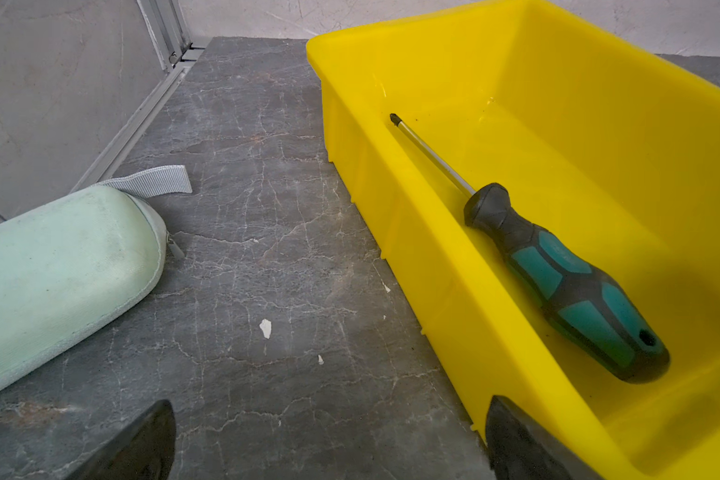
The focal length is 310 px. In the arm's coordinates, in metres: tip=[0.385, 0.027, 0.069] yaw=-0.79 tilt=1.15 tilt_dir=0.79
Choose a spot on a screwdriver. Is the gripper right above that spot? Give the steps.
Screwdriver: at (585, 305)
Where the gripper would land: (332, 458)
Gap right in the picture ≈ 0.110 m
Gap up in the picture ≈ 0.046 m
Picture right, in the arm's axes = (cos(yaw), sin(yaw)) = (cos(-0.79), sin(-0.79)) = (0.704, -0.710)
Picture up, in the arm's axes = (-sin(yaw), cos(yaw)) = (0.710, 0.704)
Move = gap right × picture right + gap up × picture up = 0.110 × (0.704, -0.710) + 0.046 × (0.710, 0.704) = (0.110, -0.046) m
New position = tip + move = (0.385, 0.027) + (0.110, -0.046) = (0.495, -0.019) m
Length of the move = √(0.110² + (-0.046)²) = 0.119 m
Lined up (within 0.02 m)? 0.119 ≥ 0.02, so no
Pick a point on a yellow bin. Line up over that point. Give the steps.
Yellow bin: at (628, 157)
Where the gripper would land: (332, 458)
Gap right in the picture ≈ 0.180 m
Gap up in the picture ≈ 0.136 m
Picture right, in the arm's axes = (cos(yaw), sin(yaw)) = (cos(-0.79), sin(-0.79)) = (0.704, -0.710)
Picture up, in the arm's axes = (-sin(yaw), cos(yaw)) = (0.710, 0.704)
Move = gap right × picture right + gap up × picture up = 0.180 × (0.704, -0.710) + 0.136 × (0.710, 0.704) = (0.223, -0.032) m
New position = tip + move = (0.385, 0.027) + (0.223, -0.032) = (0.608, -0.005) m
Length of the move = √(0.223² + (-0.032)²) = 0.225 m
Lined up before the move (within 0.02 m)? 0.225 ≥ 0.02, so no
